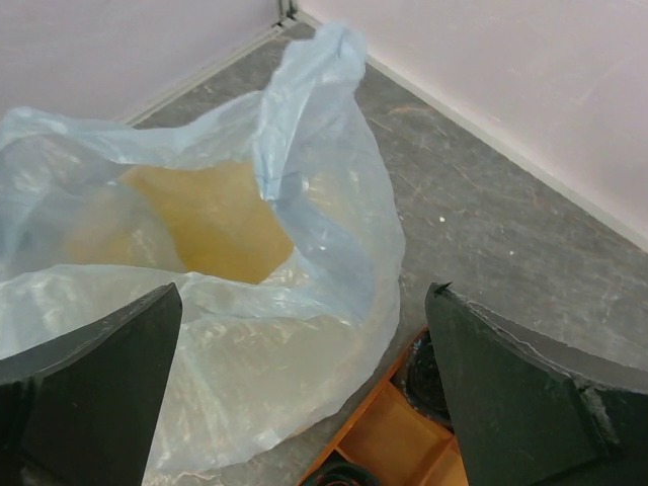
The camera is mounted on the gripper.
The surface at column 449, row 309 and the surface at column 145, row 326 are 84 mm apart.
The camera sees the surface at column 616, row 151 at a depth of 553 mm.
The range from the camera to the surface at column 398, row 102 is 709 mm.
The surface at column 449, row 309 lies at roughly 127 mm from the camera.
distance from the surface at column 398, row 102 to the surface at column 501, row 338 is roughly 666 mm
